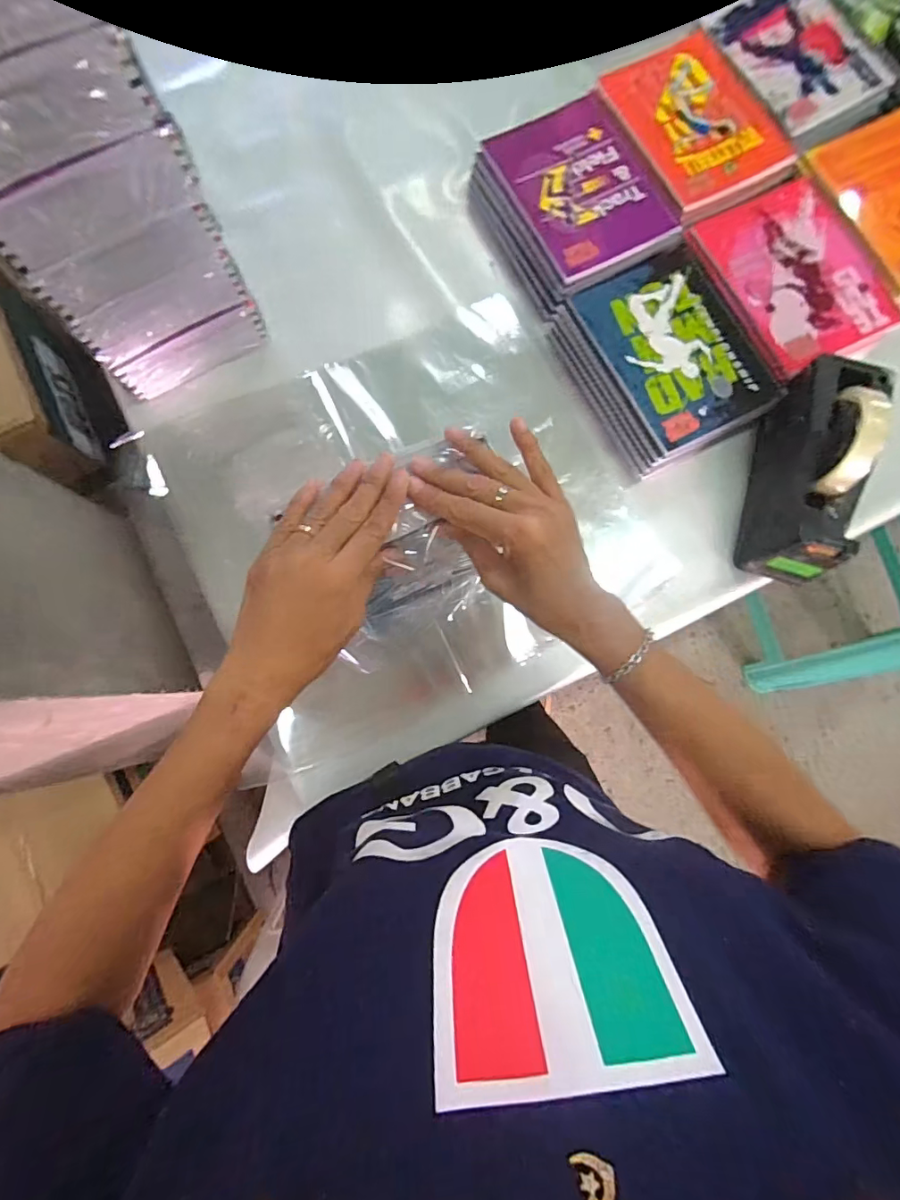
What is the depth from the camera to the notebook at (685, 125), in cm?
59.2
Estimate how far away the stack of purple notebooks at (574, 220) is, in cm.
59.0
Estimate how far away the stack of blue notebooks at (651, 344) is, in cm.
56.0
